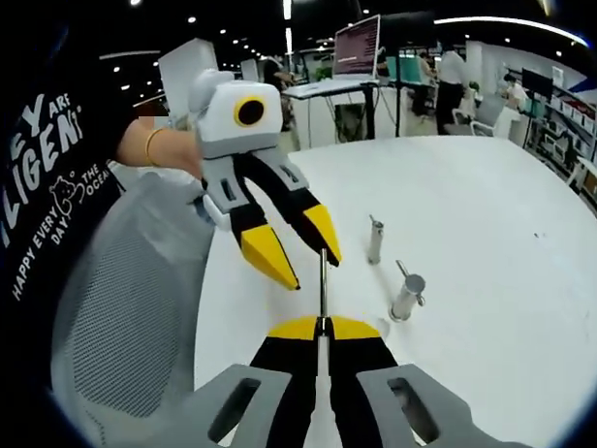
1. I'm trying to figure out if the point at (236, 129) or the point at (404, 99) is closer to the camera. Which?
The point at (236, 129).
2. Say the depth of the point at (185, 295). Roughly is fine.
Approximately 261 mm.
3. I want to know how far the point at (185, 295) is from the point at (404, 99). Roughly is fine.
Approximately 2297 mm.
